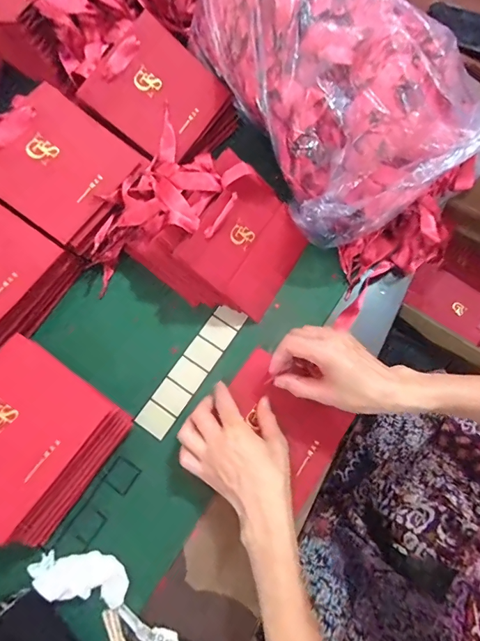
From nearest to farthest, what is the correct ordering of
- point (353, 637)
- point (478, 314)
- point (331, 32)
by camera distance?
point (331, 32), point (353, 637), point (478, 314)

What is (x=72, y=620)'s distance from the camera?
1.356 feet

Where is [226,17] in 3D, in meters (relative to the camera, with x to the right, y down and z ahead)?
(-0.017, -0.371, 0.458)

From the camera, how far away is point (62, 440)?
1.394 ft

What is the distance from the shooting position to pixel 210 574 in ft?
1.426

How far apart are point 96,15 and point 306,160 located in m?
0.362

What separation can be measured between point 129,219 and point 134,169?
6.8cm

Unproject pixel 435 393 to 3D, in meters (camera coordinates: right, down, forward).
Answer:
(0.191, 0.071, 0.380)

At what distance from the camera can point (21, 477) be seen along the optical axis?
1.302 feet

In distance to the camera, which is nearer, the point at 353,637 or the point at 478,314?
the point at 353,637

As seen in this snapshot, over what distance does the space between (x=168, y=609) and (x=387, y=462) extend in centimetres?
30.9

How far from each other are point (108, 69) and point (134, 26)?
0.070 m

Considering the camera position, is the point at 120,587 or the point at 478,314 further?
the point at 478,314

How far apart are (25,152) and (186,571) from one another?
0.490 meters

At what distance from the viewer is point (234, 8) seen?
0.443 m

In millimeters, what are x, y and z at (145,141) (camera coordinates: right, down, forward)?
(-119, -229, 493)

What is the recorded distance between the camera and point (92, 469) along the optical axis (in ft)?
1.419

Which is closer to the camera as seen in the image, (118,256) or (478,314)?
(118,256)

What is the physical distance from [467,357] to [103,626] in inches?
22.14

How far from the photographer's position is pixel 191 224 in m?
0.434

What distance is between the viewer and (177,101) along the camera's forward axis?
0.498 m

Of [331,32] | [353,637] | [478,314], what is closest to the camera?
[331,32]

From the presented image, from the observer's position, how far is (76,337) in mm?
488
